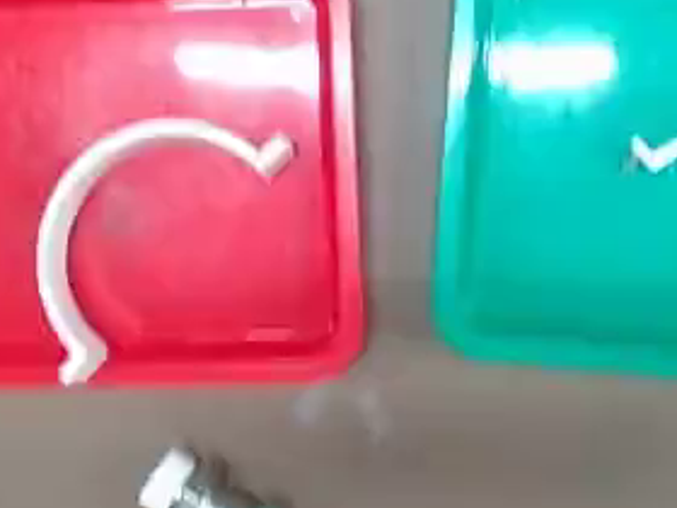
Point column 274, row 8 is how far from the camera? No need to be exact.
23 in
What is the depth value of the larger clamp at column 61, row 262? No need to be exact.
24 in
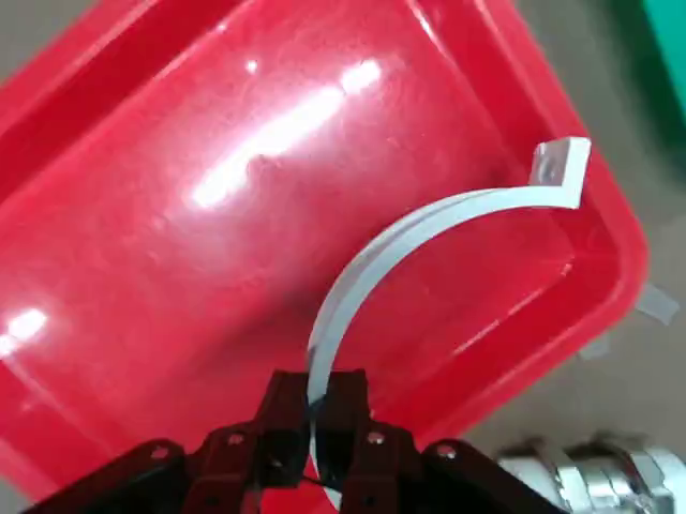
The red tray at column 161, row 268 is how far from the camera? No need to be exact.
9 in
What is the depth value of the clamp at column 429, row 226? No need to be exact.
5 in
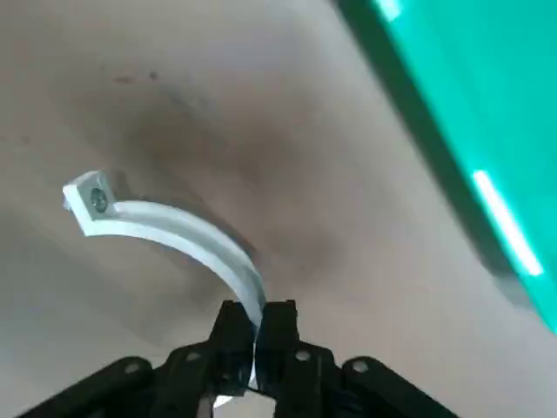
Point column 34, row 77 is how far from the camera? No need to be exact.
6 in
What is the depth value of point column 296, row 223? No need to be exact.
7 in
